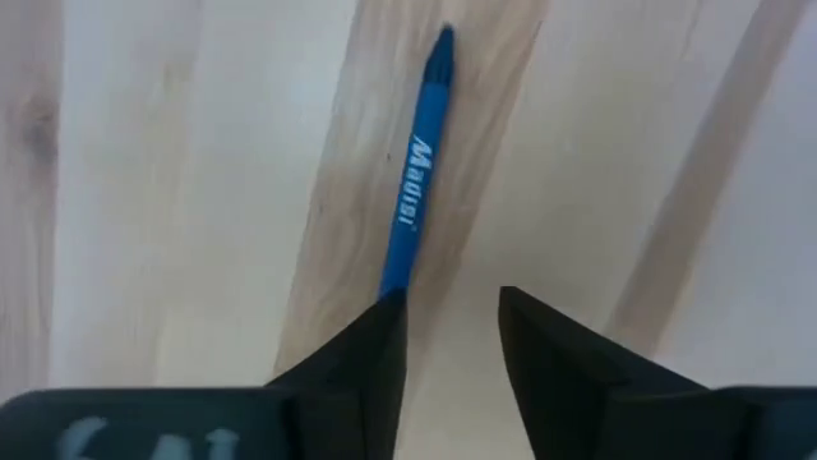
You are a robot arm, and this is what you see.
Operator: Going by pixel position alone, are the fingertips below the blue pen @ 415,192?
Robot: Yes.
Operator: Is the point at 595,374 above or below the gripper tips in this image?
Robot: In the image, the point at 595,374 is below the gripper tips.
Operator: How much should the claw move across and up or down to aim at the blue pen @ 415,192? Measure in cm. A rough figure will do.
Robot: Roughly 1 cm to the left and 3 cm up.
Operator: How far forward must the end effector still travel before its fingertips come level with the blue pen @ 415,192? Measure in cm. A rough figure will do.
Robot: Estimated 1 cm.
